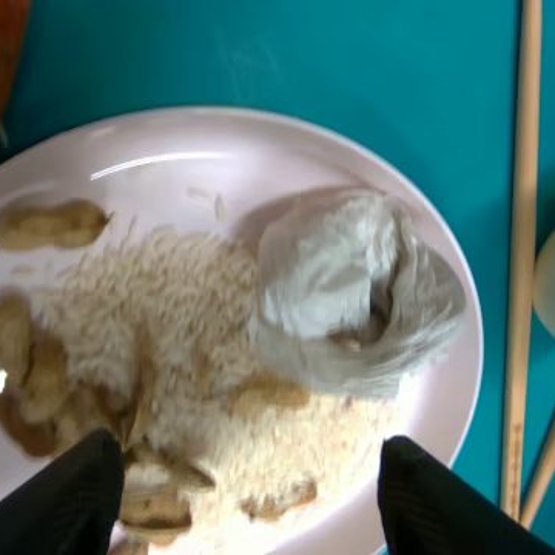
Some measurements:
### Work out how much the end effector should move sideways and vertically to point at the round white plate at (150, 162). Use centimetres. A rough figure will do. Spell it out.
Left three centimetres, up four centimetres.

